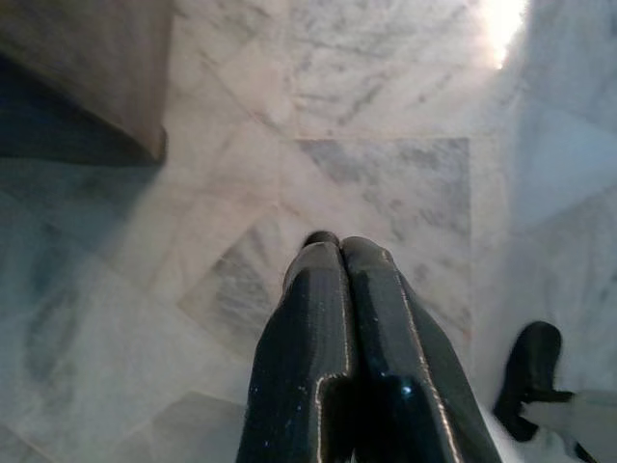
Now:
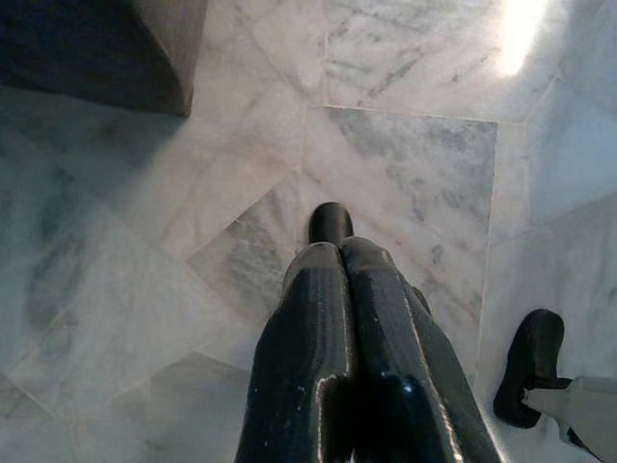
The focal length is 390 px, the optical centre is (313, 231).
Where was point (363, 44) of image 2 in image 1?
[329, 75]
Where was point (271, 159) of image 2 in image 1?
[249, 196]
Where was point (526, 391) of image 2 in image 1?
[524, 404]
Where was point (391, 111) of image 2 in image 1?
[362, 137]
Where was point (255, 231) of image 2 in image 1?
[240, 267]
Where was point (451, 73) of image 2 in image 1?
[417, 94]
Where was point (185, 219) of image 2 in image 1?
[171, 262]
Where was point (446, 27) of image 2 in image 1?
[408, 50]
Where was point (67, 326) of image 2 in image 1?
[66, 376]
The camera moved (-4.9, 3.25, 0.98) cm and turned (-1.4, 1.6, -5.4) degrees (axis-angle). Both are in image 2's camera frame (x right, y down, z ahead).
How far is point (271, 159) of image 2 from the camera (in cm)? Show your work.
Match in image 1: (249, 196)
Lens distortion: small
With the camera's turn undone = (249, 196) rotated by (1.4, -1.6, 5.4) degrees = (242, 180)
Disparity in x = 242 - 271 = -29 px
Pixels from centre = 242 - 313 = -71 px
Depth = (focal length * move right - pixels from centre * move ahead) / disparity = (390 * (-4.9) - (-71) * 0.98) / (-29) = (-1911 - (-69.58)) / (-29) = -1841.42 / (-29) = 63.5 cm
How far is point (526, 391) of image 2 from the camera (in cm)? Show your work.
Match in image 1: (524, 404)
Lens distortion: small
With the camera's turn undone = (524, 404) rotated by (1.4, -1.6, 5.4) degrees = (492, 408)
Disparity in x = 492 - 526 = -34 px
Pixels from centre = 492 - 313 = 179 px
Depth = (focal length * move right - pixels from centre * move ahead) / disparity = (390 * (-4.9) - 179 * 0.98) / (-34) = (-1911 - 175.42) / (-34) = -2086.42 / (-34) = 61.4 cm
